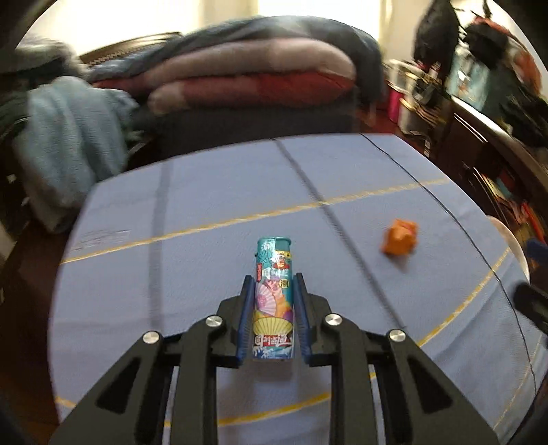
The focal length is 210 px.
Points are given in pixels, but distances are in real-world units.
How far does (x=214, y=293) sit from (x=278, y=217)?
90mm

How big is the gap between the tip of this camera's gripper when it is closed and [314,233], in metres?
0.069

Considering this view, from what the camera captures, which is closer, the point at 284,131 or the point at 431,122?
the point at 284,131

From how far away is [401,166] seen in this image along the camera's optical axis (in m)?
0.272

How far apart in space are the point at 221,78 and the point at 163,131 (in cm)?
26.3

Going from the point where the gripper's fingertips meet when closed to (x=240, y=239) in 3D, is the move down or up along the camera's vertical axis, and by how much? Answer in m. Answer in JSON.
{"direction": "up", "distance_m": 0.025}

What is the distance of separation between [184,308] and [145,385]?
0.099m

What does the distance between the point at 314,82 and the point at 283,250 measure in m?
0.388

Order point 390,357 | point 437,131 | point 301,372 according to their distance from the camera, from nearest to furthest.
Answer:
point 390,357, point 301,372, point 437,131

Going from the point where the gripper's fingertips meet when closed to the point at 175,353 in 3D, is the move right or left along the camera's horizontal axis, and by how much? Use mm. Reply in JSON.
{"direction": "left", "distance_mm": 38}

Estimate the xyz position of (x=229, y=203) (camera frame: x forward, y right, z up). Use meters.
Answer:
(0.208, -0.046, 0.024)

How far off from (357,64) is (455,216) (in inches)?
14.54

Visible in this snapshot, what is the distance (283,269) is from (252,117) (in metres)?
0.434

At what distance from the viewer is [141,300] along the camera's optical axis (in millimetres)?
136

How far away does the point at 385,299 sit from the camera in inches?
5.46

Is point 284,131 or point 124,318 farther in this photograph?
point 284,131

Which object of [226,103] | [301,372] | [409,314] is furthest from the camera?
[226,103]

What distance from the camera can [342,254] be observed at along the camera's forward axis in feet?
0.550

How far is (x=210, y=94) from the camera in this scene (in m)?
0.423

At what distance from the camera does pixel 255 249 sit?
0.171m

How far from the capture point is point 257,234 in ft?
0.596

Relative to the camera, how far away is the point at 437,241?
0.174 meters

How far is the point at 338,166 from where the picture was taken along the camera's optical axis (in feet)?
0.841

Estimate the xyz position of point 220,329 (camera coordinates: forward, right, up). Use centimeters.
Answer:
(7.4, -2.1, -4.0)

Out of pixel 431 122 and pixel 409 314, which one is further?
pixel 431 122

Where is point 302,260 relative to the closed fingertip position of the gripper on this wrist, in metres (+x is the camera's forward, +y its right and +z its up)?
(0.034, 0.022, 0.009)

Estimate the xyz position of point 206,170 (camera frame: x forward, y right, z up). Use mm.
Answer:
(251, -87, 72)
